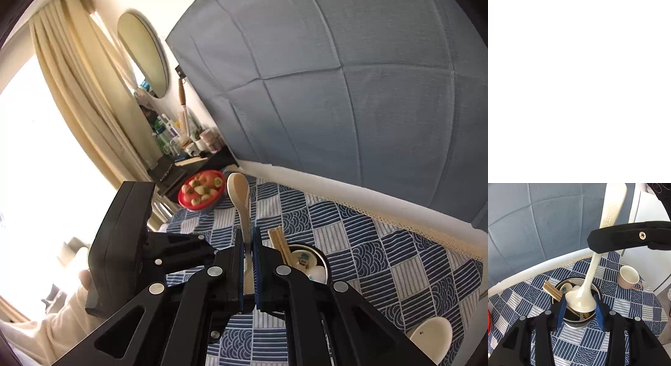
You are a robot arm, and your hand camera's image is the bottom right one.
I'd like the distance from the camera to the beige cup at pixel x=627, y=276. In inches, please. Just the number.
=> 14.3
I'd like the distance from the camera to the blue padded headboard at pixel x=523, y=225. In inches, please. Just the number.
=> 9.7
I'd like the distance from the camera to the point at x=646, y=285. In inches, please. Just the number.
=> 14.2
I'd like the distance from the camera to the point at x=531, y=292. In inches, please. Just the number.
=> 13.4
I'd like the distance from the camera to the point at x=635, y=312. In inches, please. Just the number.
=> 11.2
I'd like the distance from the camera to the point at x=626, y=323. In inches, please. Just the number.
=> 2.6
